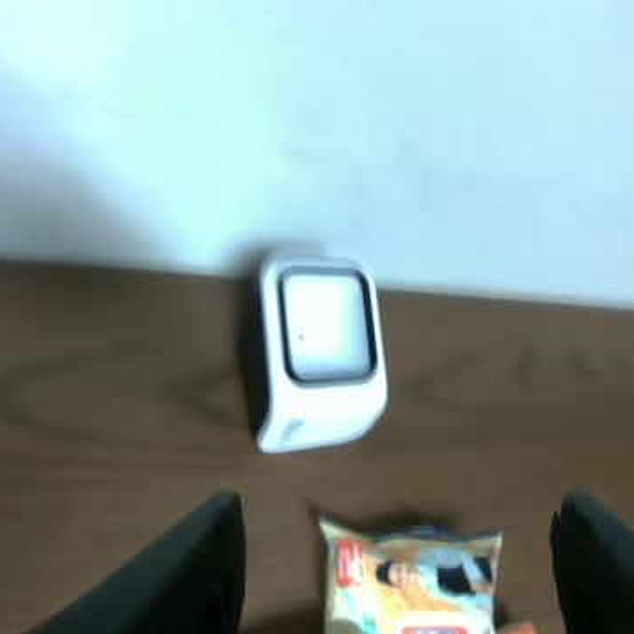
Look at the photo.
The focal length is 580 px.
What's the approach-axis offset to the packet located at x=412, y=578 from the fingertips? Report lengths in centimetres.
18.3

I need to point straight at the packet located at x=412, y=578. How much left/right, how much up/down? Report lengths in centimetres.
right by 1.2, down by 23.3

